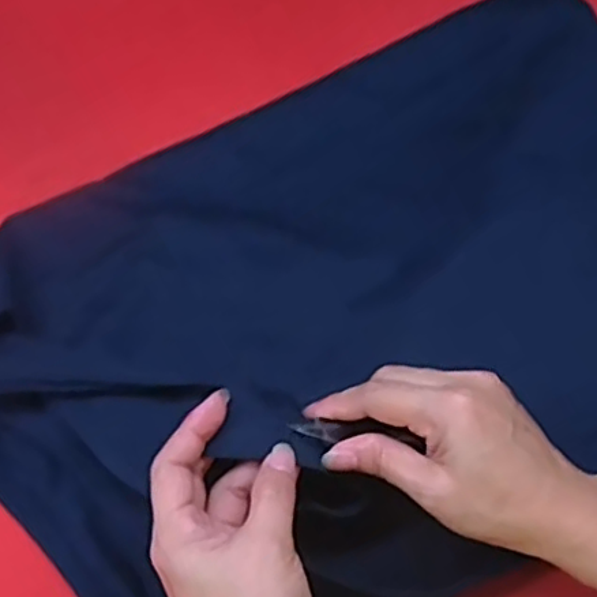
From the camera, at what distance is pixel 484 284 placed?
0.483 m

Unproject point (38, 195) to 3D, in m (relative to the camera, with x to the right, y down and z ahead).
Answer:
(-0.165, -0.060, 0.526)

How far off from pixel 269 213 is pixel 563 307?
18.9 cm

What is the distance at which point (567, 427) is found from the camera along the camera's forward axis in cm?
43.3

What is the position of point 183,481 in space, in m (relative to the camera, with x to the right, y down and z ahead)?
(-0.052, 0.083, 0.343)

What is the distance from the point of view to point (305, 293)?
1.568 ft

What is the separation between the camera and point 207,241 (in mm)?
493

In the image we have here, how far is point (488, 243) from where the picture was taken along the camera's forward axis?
0.496 meters

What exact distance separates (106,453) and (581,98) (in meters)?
0.367

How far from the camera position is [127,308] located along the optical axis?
468mm

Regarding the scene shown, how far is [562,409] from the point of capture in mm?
439

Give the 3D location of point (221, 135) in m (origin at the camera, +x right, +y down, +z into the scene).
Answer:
(-0.049, -0.101, 0.544)

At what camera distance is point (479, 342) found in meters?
0.464

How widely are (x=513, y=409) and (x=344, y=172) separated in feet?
0.756

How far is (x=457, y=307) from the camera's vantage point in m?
0.477
